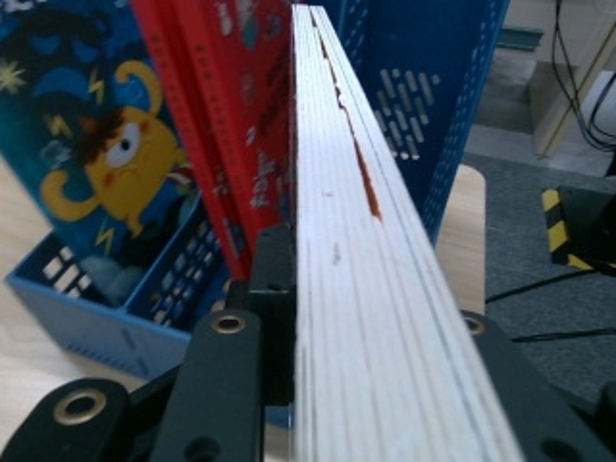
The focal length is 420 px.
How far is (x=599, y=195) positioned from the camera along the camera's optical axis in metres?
1.350

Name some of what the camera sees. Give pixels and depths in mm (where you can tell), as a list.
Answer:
- blue monster book (76, 135): 251 mm
- rack (461, 99)

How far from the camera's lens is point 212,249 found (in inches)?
13.56

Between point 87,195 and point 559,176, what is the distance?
157.5 cm

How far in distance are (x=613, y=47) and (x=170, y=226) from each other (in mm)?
1468

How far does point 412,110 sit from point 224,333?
13.13 inches

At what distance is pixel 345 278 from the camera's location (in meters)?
0.072

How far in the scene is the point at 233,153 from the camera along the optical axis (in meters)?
0.214

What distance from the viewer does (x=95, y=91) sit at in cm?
25.8

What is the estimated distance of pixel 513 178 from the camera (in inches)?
57.41

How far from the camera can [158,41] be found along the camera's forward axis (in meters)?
0.185

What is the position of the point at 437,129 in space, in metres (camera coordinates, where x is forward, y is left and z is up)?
(0.370, -0.113, 0.088)

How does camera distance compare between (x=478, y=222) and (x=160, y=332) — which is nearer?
(x=160, y=332)

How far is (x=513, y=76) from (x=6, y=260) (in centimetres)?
215.2

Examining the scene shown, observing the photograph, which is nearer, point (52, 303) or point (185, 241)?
point (52, 303)

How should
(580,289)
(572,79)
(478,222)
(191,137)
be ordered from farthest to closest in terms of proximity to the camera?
(572,79)
(580,289)
(478,222)
(191,137)

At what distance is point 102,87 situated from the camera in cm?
26.1

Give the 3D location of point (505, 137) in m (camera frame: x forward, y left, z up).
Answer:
(1.624, -0.749, 0.356)
